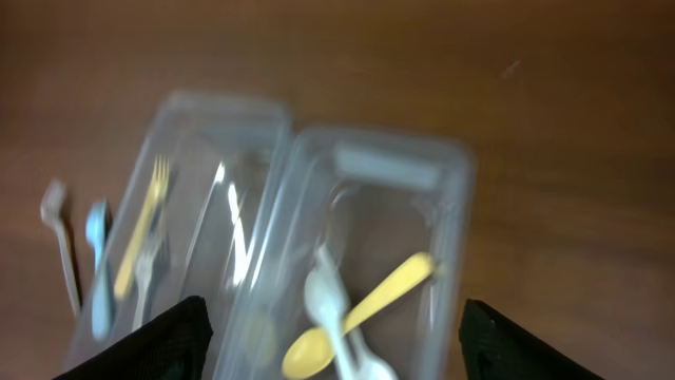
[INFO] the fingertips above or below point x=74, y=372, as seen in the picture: above
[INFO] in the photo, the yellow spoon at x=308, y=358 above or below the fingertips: below
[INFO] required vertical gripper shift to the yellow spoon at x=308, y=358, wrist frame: 0.190 m down
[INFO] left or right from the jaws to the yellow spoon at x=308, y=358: left
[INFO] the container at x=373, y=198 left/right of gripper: right
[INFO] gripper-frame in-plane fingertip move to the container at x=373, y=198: 0.038 m right, 0.079 m down
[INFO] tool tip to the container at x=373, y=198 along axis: 0.234 m
